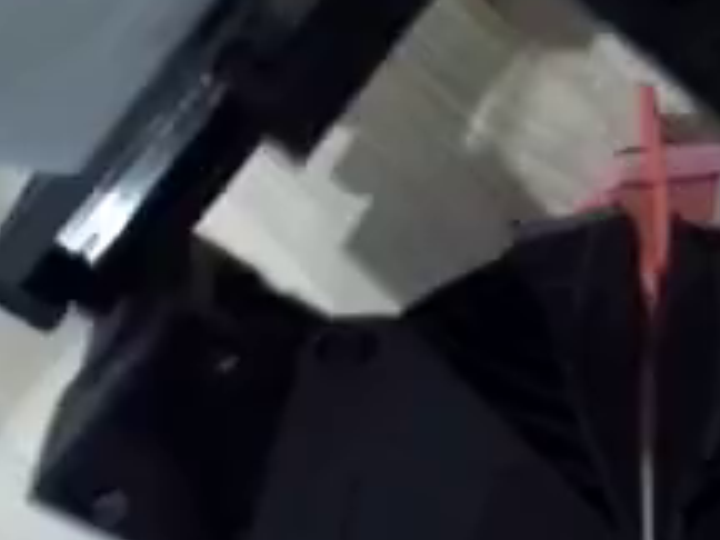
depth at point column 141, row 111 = 191 mm
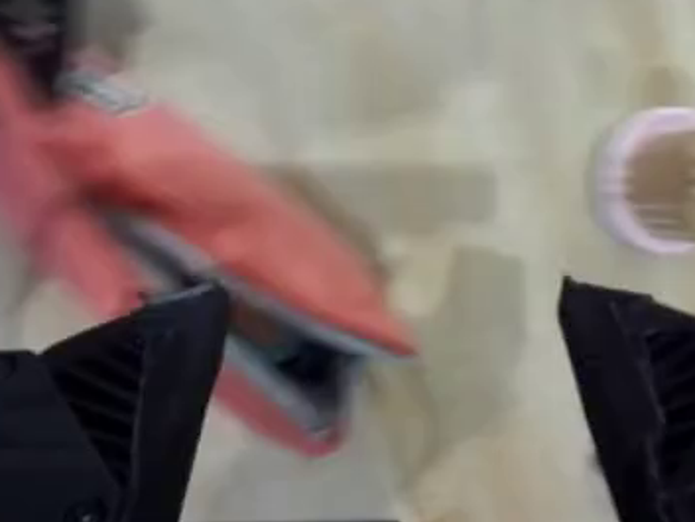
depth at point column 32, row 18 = 257 mm
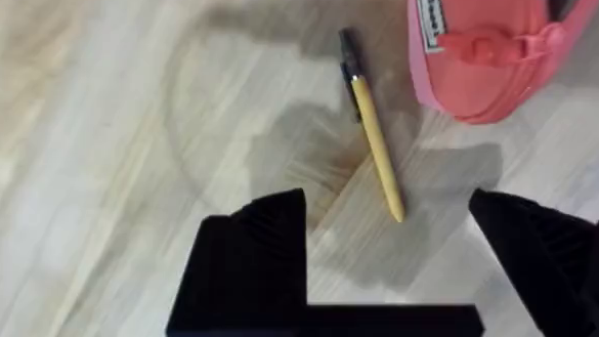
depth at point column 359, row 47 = 261 mm
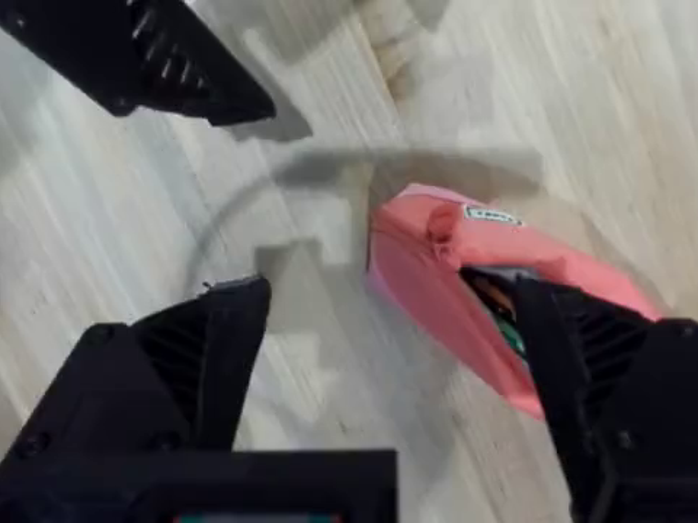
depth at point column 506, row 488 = 392 mm
